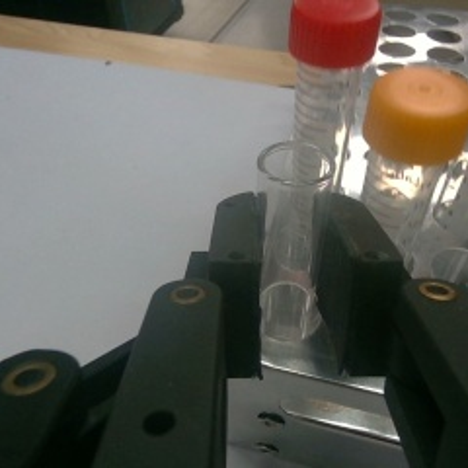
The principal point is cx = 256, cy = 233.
Estimate where the orange-capped tube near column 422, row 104 is relative to the camera in 3D, returning x, y, z in cm with axes x right, y down, z forward.
(3.1, -2.4, 8.0)
